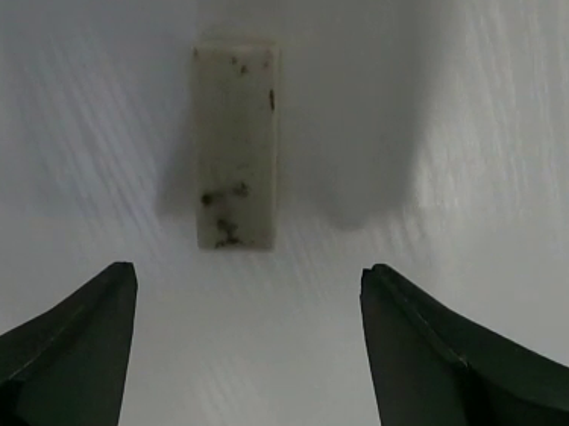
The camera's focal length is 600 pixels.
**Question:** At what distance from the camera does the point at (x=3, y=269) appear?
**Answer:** I'd say 6.8 in.

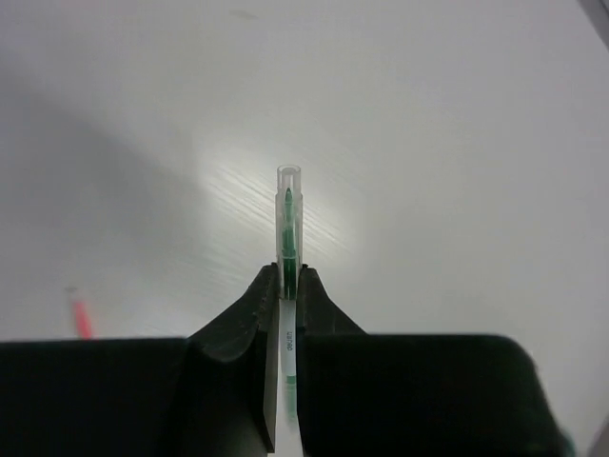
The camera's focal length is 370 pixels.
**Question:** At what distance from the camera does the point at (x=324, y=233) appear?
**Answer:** I'd say 12.6 in.

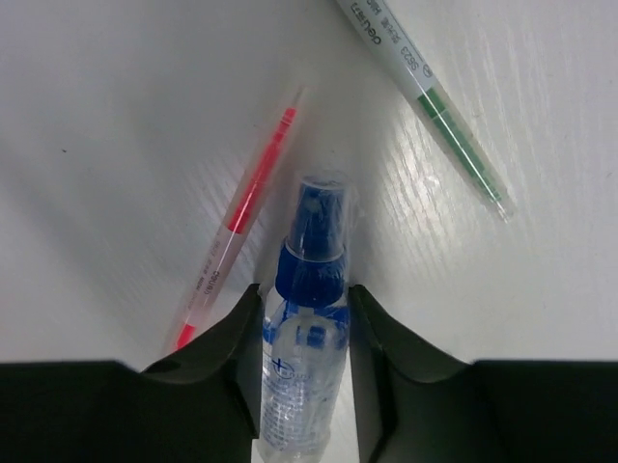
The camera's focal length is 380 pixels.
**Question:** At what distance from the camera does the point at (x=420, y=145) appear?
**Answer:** I'd say 4.7 in.

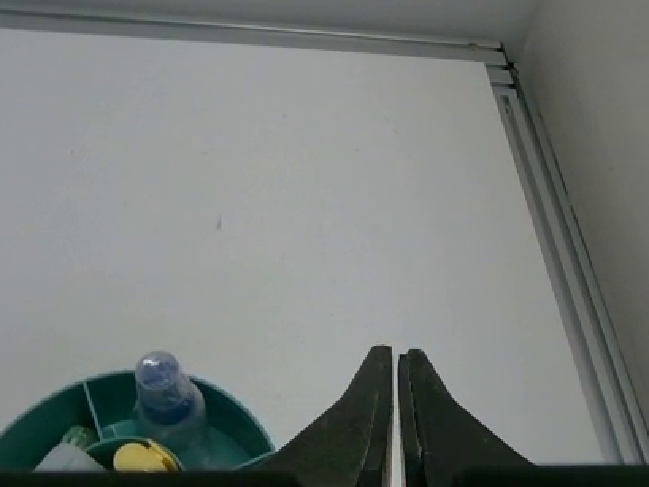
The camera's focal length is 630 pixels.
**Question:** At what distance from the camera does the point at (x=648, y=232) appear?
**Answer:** I'd say 19.2 in.

